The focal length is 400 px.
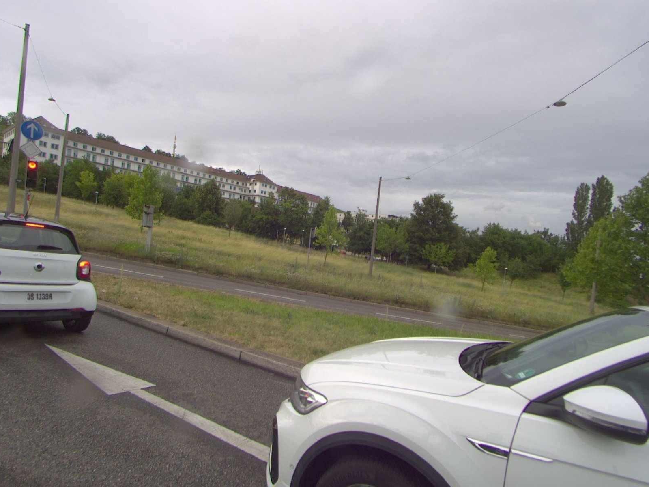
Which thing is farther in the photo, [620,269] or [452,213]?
[452,213]

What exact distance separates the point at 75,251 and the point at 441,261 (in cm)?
6780

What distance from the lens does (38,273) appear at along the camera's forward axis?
16.0 ft

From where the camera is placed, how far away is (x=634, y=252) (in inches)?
1050

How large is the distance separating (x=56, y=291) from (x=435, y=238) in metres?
73.3

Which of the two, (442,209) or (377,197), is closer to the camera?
(377,197)

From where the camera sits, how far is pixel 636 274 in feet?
88.0

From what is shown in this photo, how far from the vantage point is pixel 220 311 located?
8.62 meters

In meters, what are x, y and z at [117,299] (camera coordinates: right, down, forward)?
(-4.22, 1.09, 8.07)

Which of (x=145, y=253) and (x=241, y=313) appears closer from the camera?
(x=241, y=313)

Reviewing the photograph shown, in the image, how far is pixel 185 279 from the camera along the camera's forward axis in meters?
17.3

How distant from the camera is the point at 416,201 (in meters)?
78.4

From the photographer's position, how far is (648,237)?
26.6m

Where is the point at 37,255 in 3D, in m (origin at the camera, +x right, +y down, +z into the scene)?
(-3.56, 0.14, 4.87)

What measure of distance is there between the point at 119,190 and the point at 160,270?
62.7m

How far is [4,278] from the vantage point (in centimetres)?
463

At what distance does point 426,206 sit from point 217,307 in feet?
232

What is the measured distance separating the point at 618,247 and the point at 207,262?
25.6 meters

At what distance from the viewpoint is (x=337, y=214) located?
4590cm

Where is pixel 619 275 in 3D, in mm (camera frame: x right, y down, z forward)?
(19153, 1997, 26410)

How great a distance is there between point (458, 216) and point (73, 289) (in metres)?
78.0

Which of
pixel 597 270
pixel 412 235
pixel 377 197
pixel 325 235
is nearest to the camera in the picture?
pixel 597 270

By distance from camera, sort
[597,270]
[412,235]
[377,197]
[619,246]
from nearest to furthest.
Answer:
[619,246] → [597,270] → [377,197] → [412,235]
